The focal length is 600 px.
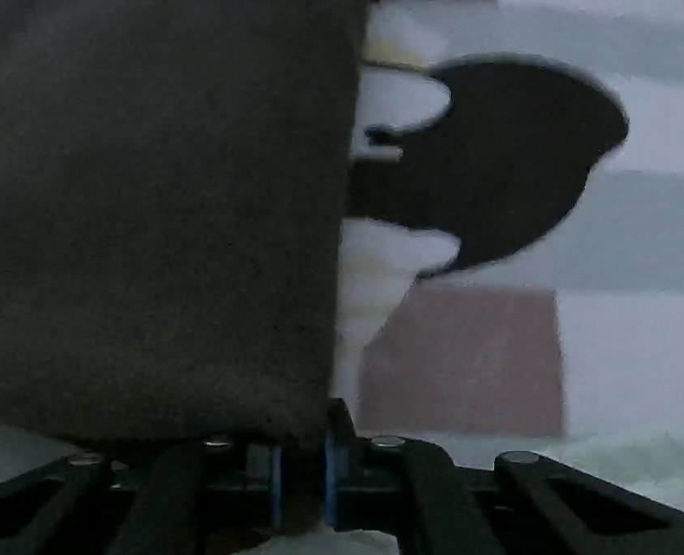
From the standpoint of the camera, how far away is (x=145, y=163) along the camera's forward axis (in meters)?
0.175

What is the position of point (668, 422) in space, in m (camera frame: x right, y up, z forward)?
(0.112, -0.049, 0.179)

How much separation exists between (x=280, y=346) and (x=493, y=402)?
0.086m

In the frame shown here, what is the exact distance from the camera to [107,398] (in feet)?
0.435

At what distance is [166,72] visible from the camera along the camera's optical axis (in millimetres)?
193

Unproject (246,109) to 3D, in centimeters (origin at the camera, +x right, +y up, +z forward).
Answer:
(-3.0, 5.3, 18.4)

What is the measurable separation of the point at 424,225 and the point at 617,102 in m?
0.129

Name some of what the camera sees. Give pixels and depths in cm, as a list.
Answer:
- rug (679, 219): 22.7 cm

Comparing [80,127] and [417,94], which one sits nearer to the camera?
[80,127]

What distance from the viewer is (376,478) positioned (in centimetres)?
9.5

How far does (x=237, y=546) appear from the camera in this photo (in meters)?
0.165

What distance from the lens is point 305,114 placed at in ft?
0.609

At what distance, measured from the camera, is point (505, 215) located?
0.233m

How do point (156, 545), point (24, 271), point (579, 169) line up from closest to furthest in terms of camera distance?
1. point (156, 545)
2. point (24, 271)
3. point (579, 169)

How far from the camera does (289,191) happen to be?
0.544ft

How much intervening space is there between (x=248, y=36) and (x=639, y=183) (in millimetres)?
174

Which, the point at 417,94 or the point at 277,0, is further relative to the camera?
the point at 417,94
